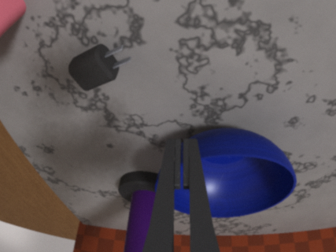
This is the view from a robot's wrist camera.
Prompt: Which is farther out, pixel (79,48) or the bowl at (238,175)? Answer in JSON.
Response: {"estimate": "bowl at (238,175)"}

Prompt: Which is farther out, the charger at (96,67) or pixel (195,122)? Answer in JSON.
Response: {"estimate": "pixel (195,122)"}

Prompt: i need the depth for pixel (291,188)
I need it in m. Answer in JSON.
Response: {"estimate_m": 0.259}

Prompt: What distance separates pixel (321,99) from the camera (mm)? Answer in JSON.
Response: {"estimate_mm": 233}

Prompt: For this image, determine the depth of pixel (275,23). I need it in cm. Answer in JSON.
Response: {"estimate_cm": 17.9}

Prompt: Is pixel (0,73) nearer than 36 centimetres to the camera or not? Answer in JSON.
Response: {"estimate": true}

